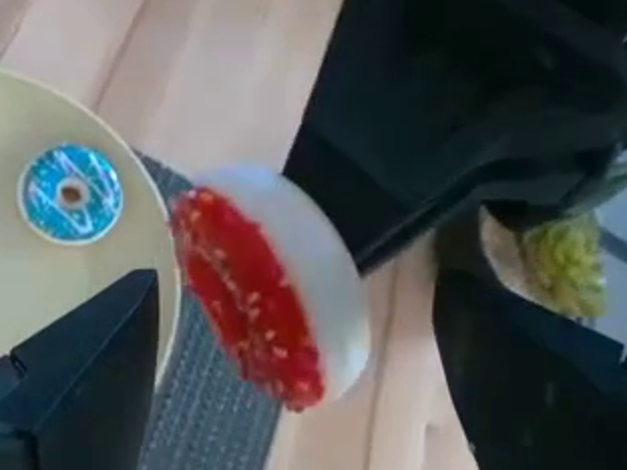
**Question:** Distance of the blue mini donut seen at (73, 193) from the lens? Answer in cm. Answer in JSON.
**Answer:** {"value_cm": 29.9}

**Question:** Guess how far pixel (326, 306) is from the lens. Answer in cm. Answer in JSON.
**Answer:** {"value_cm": 11.9}

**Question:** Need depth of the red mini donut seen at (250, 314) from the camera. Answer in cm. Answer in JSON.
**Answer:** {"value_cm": 12.3}

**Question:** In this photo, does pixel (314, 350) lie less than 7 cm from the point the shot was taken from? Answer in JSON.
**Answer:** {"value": false}

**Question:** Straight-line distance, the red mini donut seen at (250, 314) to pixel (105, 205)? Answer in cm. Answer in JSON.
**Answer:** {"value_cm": 20.5}

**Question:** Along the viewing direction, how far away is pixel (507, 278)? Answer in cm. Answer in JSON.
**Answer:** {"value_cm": 39.0}

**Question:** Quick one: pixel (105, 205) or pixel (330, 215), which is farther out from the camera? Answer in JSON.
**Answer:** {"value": "pixel (105, 205)"}

